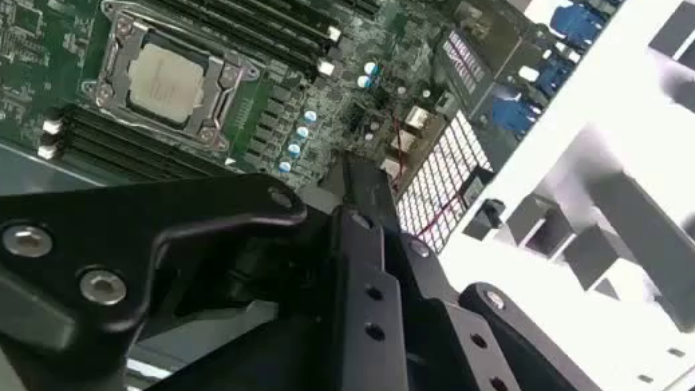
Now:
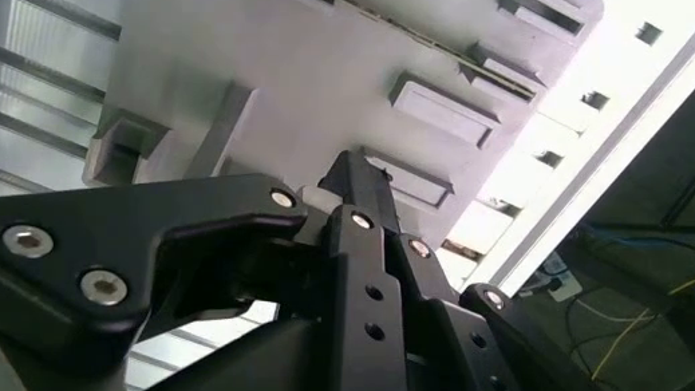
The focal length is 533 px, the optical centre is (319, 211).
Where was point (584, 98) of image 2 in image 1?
out of view
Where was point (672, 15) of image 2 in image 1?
out of view
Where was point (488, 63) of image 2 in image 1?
out of view
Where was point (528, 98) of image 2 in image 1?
out of view
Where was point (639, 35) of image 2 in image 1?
out of view
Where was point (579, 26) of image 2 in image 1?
out of view
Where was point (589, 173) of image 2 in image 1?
out of view
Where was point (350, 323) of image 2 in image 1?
on the gripper
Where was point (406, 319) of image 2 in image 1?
on the gripper
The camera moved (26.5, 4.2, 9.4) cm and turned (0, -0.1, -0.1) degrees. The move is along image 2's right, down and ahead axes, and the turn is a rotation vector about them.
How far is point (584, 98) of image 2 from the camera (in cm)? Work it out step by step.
Same point in image 1: out of view, so can't triangulate
Depth by eye ~ 29.3 cm
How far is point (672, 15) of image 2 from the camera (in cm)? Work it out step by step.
Same point in image 1: out of view, so can't triangulate
Depth by eye ~ 26.5 cm
